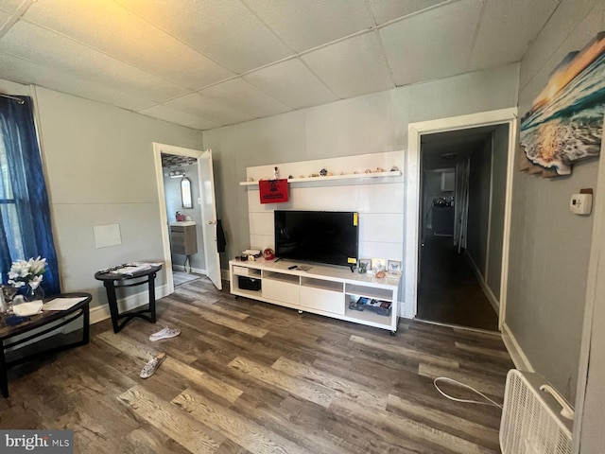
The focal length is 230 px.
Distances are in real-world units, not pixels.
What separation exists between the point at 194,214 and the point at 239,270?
1.97 m

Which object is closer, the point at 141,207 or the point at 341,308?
the point at 341,308

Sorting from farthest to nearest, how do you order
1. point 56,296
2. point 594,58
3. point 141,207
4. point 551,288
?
point 141,207 → point 56,296 → point 551,288 → point 594,58

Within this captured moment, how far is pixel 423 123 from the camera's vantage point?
230 centimetres

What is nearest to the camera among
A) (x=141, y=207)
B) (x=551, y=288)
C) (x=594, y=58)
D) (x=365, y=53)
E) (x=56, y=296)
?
(x=594, y=58)

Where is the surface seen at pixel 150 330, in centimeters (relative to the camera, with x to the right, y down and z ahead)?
(-163, 111, 246)

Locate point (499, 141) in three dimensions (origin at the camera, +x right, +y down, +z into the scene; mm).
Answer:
(2395, -1039, 2787)

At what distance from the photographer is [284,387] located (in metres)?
1.67

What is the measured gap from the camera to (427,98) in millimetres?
2279

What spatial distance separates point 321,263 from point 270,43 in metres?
2.19

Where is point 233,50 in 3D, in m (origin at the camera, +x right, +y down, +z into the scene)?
(-0.52, -1.34, 1.75)

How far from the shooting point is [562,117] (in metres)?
1.21

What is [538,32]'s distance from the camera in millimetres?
1597

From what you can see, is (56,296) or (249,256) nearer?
(56,296)

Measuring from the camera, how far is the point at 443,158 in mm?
5312

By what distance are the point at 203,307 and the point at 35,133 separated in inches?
95.5

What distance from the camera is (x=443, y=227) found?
24.9 ft

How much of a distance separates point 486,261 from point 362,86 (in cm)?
292

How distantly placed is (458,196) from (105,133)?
743cm

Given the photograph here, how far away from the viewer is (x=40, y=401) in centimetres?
158

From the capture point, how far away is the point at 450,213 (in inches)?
289

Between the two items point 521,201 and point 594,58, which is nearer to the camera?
point 594,58

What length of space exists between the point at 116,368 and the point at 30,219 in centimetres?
161
